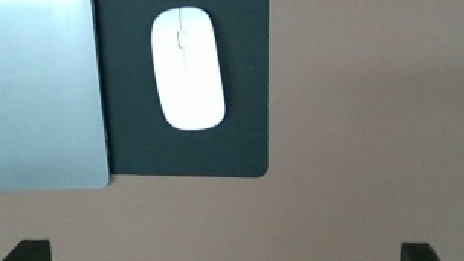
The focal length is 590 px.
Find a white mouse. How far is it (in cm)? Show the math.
Location: (185, 46)
Endpoints: (177, 7), (196, 129)
Span in pixels = sqrt((196 - 177)**2 + (129 - 7)**2) = 123 px
Actual span ~ 11.3 cm
Depth = focal length * actual span / span in pixels = 590 * 11.3 / 123 = 54.2 cm
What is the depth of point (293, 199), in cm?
56.4
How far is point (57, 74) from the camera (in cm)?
54.0
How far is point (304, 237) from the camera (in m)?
0.571
